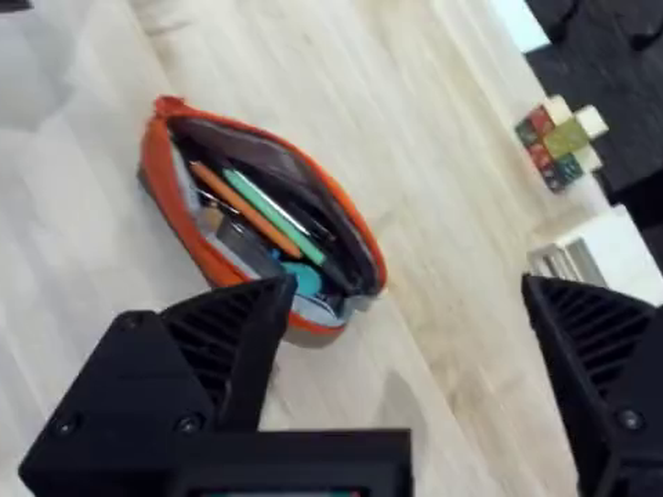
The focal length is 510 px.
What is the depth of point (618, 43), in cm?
219.6
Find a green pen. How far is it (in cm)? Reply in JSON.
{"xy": [247, 188], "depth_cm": 42.1}
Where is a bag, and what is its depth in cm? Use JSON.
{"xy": [198, 145], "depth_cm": 40.5}
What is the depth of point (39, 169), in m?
0.409
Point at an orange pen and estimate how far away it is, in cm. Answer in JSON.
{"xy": [203, 173], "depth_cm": 40.9}
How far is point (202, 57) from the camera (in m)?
0.484
